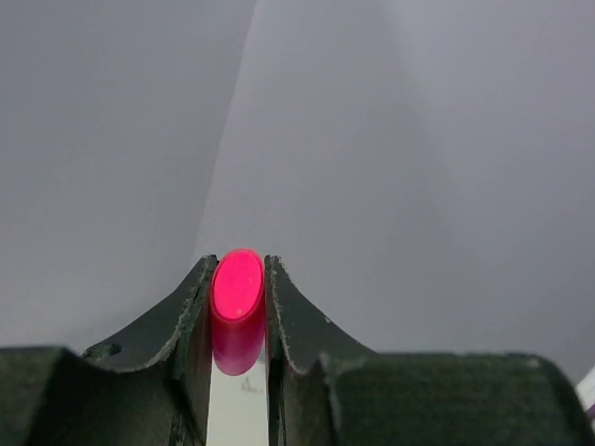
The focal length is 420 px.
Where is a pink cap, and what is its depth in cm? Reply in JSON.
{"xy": [236, 296], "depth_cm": 11.4}
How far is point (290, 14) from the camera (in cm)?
85.9
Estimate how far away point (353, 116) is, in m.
0.826
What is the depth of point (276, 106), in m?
0.903
